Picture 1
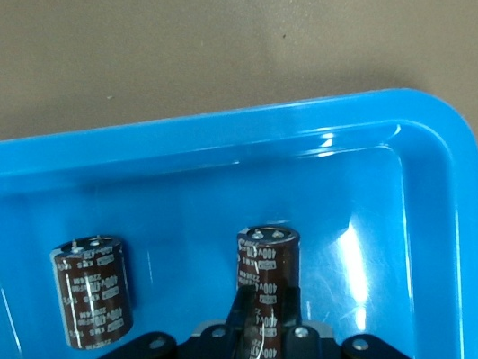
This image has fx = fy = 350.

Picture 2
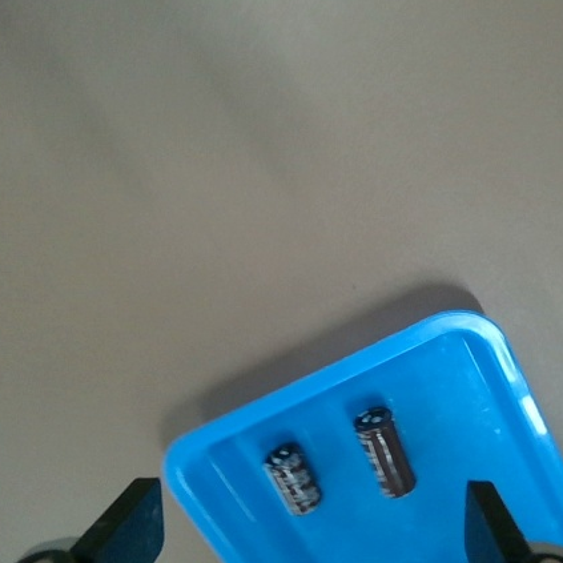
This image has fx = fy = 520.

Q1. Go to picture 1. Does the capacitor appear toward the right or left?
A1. left

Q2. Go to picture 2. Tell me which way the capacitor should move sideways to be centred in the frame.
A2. left

